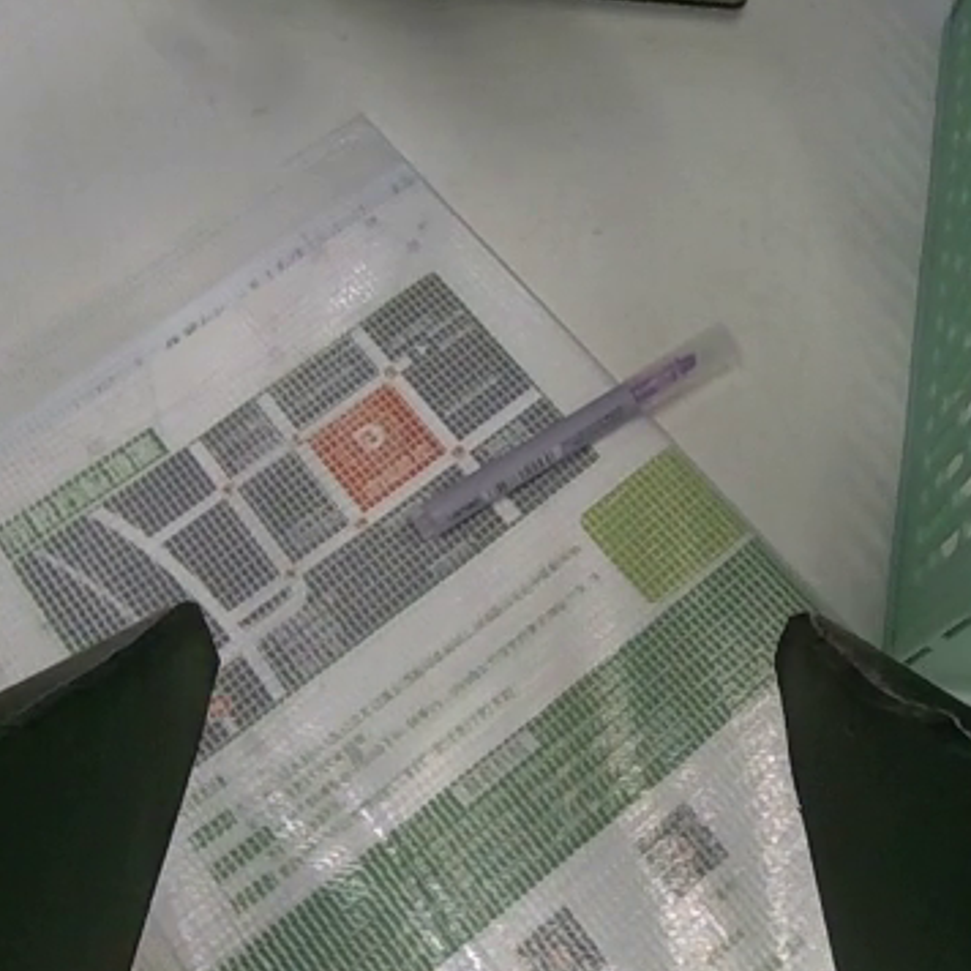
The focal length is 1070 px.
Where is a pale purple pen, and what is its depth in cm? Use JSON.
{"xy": [710, 355], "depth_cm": 36.0}
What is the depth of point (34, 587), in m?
0.338
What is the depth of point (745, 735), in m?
0.316
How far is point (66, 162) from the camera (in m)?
0.397
